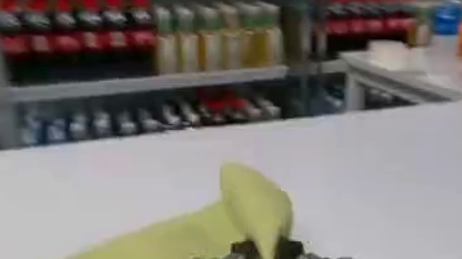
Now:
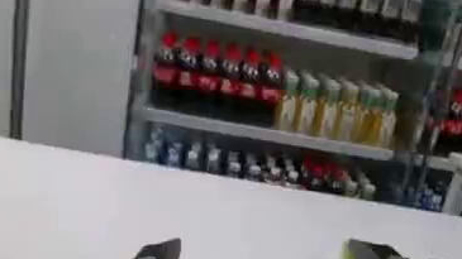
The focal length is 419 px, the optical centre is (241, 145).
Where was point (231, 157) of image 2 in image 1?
[121, 118]
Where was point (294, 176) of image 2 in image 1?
[194, 118]
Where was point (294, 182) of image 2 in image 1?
[196, 125]
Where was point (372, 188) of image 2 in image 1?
[276, 110]
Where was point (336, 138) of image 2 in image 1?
[227, 67]
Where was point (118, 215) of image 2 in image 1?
out of view
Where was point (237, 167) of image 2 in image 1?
[130, 126]
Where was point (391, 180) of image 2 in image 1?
[292, 95]
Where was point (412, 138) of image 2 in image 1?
[301, 48]
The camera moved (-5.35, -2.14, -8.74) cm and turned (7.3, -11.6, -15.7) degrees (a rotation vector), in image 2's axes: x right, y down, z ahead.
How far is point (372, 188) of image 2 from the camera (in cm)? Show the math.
In image 1: (276, 110)
Lens distortion: small
Without the rotation = (276, 110) rotated by (-7.3, 11.6, 15.7) degrees = (364, 186)
Parallax in x = 364 − 372 = -8 px, too small to triangulate
Depth ≈ 150.0 cm
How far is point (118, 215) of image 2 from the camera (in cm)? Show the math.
In image 1: out of view, so can't triangulate
Depth ≈ 53.2 cm
